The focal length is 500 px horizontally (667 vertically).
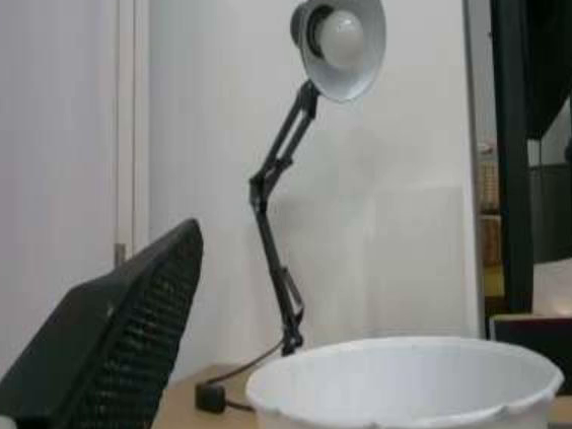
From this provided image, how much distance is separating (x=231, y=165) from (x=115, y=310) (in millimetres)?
919

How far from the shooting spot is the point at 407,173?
891mm

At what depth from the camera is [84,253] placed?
929mm

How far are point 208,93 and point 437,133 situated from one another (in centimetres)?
45.8

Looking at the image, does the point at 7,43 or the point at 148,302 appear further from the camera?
the point at 7,43

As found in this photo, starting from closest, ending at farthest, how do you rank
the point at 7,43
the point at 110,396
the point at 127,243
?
the point at 110,396
the point at 7,43
the point at 127,243

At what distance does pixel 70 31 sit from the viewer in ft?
2.884

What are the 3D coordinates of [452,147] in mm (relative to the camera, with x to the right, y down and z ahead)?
(306, -92, 864)

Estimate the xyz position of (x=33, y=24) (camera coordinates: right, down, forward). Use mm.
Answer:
(-394, -227, 826)

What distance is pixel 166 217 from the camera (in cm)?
104.6

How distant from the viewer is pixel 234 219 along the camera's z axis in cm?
100.2

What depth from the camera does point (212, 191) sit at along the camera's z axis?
3.325 ft

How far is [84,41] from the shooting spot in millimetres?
903

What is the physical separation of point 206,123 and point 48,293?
0.354m

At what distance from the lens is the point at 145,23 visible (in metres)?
1.017

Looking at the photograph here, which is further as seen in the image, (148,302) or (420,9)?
(420,9)

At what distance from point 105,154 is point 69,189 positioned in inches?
3.57

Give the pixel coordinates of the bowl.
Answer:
(404, 423)
